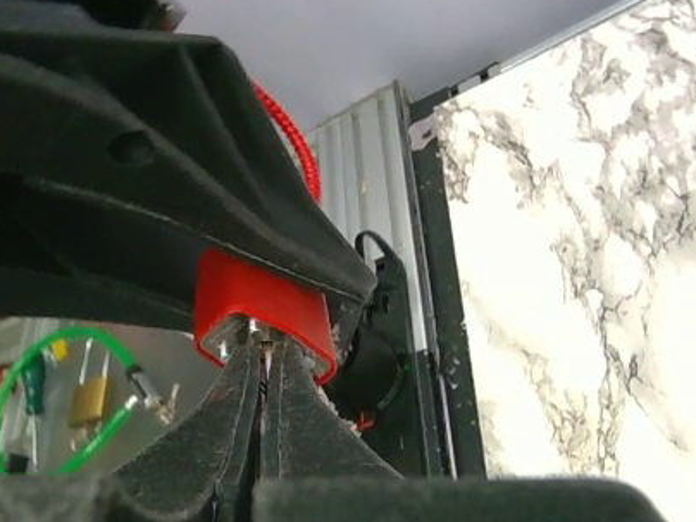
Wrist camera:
Which is nearer to the camera, would you say: the point at <426, 235> or the point at <286, 385>?
=> the point at <286, 385>
How far away from the viewer does the point at <407, 6> sit in cm? Roughly is fine.
=> approx. 59 centimeters
What distance separates the point at <286, 385> from the point at <645, 302> in cm? Roughly is fine.
=> approx. 37 centimeters
Say whether the point at <114, 142> is located less than 17 centimeters from the camera that shot this. Write 1 for yes and 0 for no.
=> 1
Tell me the distance between the camera and the point at <395, 26>. (Unit: cm) Roughly is fine.
=> approx. 60 centimeters
quick check: the point at <209, 445> or the point at <645, 302> closer to cam?
=> the point at <209, 445>
